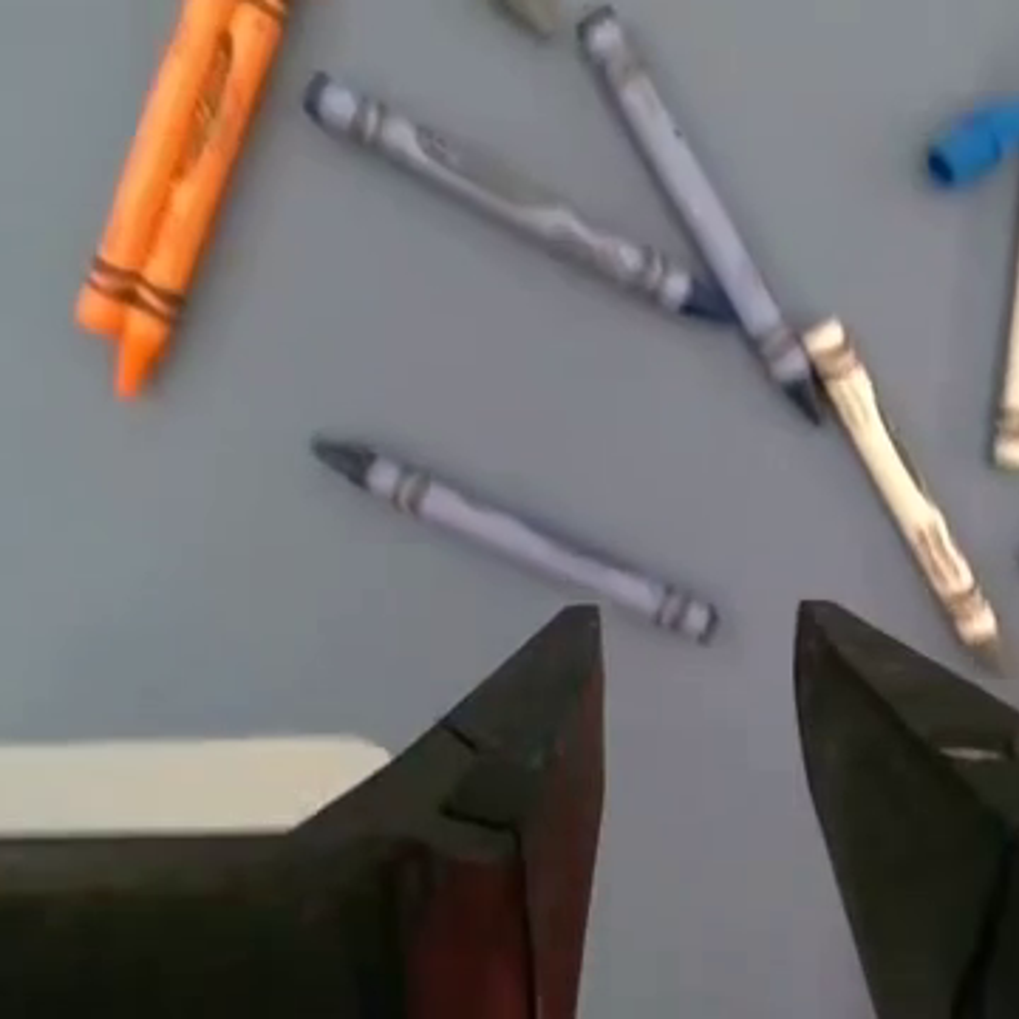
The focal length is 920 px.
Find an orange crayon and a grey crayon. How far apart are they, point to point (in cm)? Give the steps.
Orange crayon: pixel (174, 182), depth ≈ 17.5 cm
Grey crayon: pixel (513, 539), depth ≈ 19.3 cm
Difference in the image plane ≈ 9.3 cm
Depth difference = 19.3 − 17.5 = 1.8 cm
Total distance = √(difference in the image plane² + depth difference²) = √(9.3² + 1.8²) = 9.5 cm
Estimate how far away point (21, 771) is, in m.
0.203
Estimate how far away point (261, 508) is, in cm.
19.4
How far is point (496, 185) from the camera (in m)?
0.178
